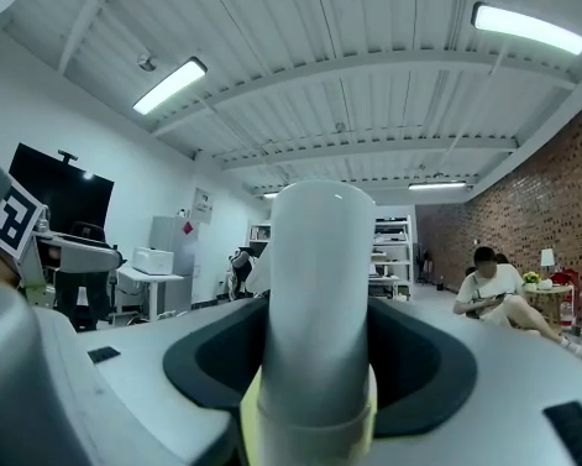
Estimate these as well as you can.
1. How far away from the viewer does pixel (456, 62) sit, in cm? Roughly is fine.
83 centimeters
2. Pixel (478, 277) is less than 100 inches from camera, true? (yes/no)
Yes
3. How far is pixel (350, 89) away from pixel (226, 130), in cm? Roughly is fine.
194 centimeters
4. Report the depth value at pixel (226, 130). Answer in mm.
2635 millimeters
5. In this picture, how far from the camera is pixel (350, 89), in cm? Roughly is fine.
164 centimeters
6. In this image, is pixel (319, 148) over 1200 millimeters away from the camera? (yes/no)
Yes
